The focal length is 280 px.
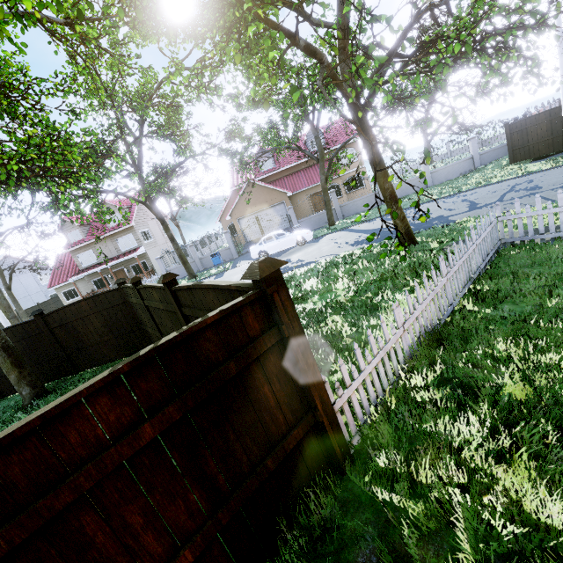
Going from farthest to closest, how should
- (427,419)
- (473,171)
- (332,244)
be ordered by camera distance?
(473,171) > (332,244) > (427,419)

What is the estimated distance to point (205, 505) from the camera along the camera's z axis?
221 centimetres

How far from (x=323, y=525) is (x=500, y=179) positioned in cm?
1922

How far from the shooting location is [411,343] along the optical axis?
14.6 ft

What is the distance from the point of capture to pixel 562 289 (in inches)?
184

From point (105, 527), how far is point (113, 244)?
33127 millimetres

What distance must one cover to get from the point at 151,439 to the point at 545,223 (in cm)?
1023

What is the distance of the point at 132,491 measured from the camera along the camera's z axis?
1.90 m

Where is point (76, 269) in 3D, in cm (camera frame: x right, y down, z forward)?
(-2358, -136, 3231)

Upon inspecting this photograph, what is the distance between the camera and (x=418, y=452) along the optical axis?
10.1ft

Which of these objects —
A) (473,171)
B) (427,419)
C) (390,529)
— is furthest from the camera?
(473,171)

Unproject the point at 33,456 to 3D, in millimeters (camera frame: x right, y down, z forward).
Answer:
(-1399, 992, 1591)

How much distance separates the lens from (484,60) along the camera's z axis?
6078mm

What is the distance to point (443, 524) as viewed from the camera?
242cm

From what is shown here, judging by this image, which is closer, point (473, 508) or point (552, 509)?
point (552, 509)

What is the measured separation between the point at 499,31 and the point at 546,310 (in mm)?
5776

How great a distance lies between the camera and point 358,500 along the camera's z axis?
9.32 ft

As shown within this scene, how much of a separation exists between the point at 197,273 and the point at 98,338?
1443 cm

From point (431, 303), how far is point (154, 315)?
20.4ft

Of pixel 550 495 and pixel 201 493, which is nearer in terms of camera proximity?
pixel 201 493

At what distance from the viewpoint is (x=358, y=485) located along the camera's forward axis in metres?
2.98

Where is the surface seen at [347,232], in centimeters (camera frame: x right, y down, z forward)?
(416, -306, 1762)

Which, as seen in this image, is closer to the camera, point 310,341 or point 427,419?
point 427,419
